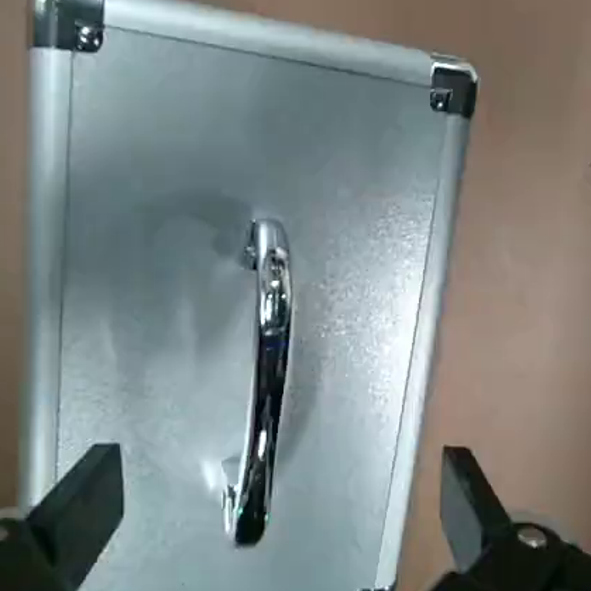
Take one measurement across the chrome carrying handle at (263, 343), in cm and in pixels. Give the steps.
Real size ≈ 10.2 cm
Edge pixels: (245, 545), (274, 221)
Size in pixels = sqrt((274 - 245)^2 + (545 - 221)^2) = 325 px
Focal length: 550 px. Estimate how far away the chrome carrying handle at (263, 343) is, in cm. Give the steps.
Distance = focal length * real size / size in pixels = 550 * 10.2 / 325 = 17.3 cm
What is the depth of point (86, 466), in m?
0.125
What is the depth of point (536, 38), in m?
0.378
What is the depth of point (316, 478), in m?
0.220
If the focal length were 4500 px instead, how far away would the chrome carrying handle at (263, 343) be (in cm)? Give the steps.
Distance = focal length * real size / size in pixels = 4500 * 10.2 / 325 = 141.2 cm
